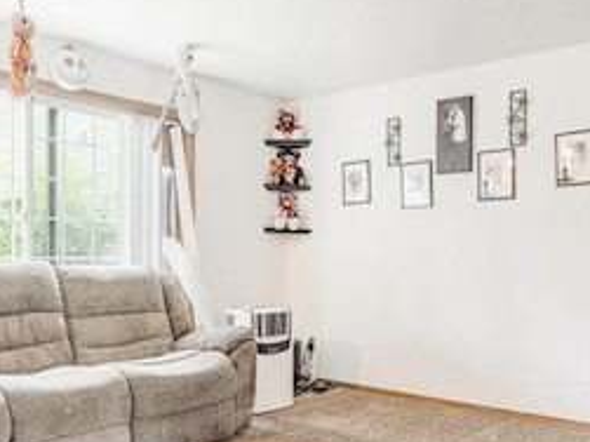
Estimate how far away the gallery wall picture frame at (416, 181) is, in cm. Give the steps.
Edge pixels: (416, 161), (416, 209)
True span ≈ 34.8 cm
Span in pixels = 209 - 161 = 48 px
Focal length ≈ 650 px
Distance = focal length × true span / span in pixels = 650 × 34.8 / 48 = 471.2 cm
